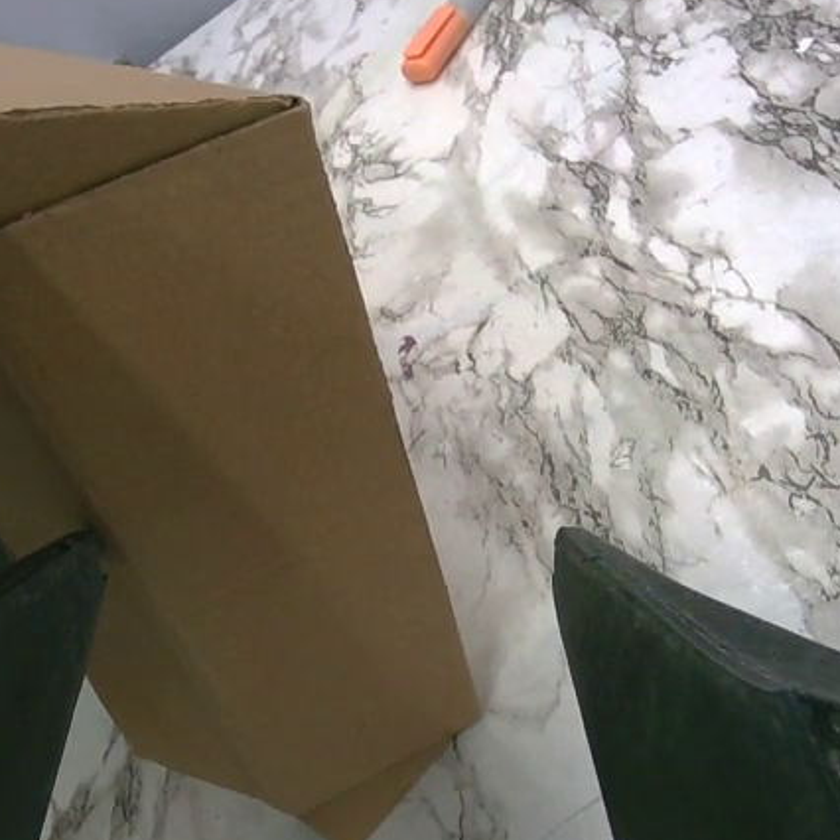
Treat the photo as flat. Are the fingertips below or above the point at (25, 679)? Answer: In the photo, the fingertips are above the point at (25, 679).
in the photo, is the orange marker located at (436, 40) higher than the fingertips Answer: Yes.
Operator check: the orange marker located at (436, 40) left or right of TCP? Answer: Should be right.
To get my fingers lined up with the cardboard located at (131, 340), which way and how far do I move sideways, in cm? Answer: Roughly 3.2 centimeters left for the cardboard located at (131, 340).
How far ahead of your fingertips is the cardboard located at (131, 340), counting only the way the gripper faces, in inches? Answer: Roughly 0.8 inches.
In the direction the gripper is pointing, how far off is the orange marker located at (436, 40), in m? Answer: 0.375 meters.
